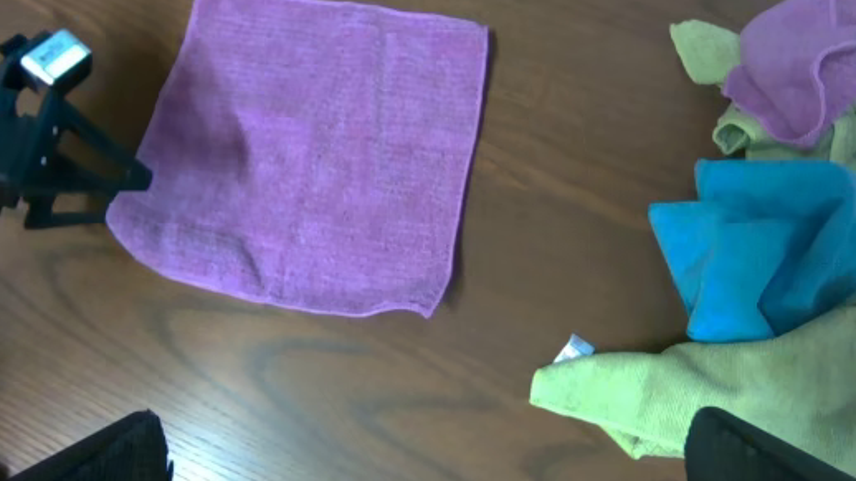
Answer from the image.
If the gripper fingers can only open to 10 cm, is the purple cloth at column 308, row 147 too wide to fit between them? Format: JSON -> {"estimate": true}
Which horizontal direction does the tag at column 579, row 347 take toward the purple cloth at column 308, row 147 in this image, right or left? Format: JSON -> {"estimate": "left"}
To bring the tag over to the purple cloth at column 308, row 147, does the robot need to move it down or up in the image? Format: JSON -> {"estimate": "up"}
